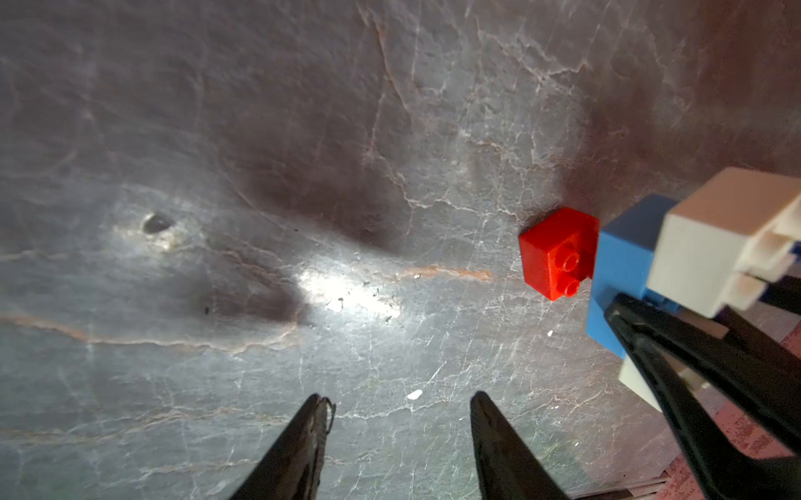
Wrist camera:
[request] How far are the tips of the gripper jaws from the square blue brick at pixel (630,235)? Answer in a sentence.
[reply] From the end effector fingertips to the square blue brick at pixel (630,235) it is 10.4 cm.
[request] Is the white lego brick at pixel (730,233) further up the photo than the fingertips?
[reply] Yes.
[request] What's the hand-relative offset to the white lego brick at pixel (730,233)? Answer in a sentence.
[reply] For the jaws to reach the white lego brick at pixel (730,233), they need to travel 9.1 cm right, 5.7 cm up and 0.8 cm forward.
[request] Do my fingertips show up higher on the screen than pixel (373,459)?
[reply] Yes.
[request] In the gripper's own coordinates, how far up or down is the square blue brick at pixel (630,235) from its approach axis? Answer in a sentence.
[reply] For the arm to point straight at the square blue brick at pixel (630,235), its up/down shift in the end effector's frame is 4.5 cm up.
